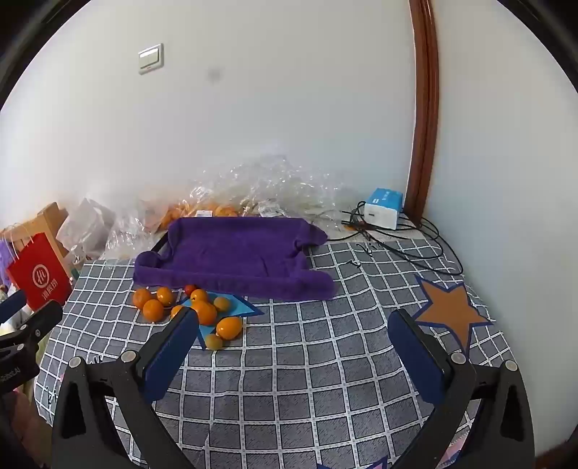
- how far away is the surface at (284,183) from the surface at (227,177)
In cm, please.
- 16 cm
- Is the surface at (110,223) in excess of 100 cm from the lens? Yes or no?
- no
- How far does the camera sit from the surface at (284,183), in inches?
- 22 in
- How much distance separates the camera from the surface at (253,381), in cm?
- 24 cm
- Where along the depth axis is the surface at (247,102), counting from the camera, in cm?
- 50 cm
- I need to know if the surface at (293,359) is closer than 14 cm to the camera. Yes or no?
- no
